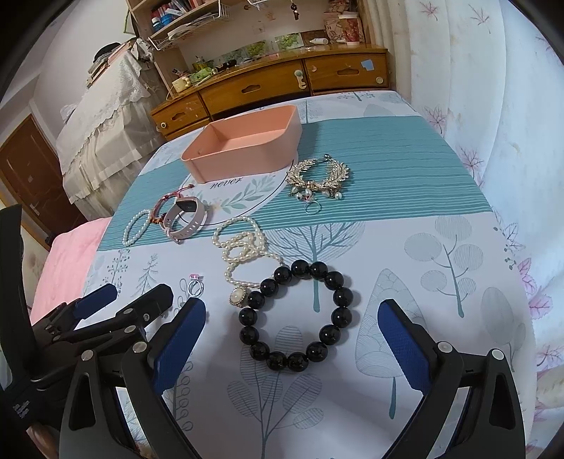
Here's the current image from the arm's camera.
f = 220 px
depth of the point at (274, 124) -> About 0.33 m from the camera.
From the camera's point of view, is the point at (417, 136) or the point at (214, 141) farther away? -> The point at (214, 141) is the more distant one.
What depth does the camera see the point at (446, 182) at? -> Approximately 0.19 m.
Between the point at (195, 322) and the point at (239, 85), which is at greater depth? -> That would be the point at (239, 85).
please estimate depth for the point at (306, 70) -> I'd estimate 0.66 m.
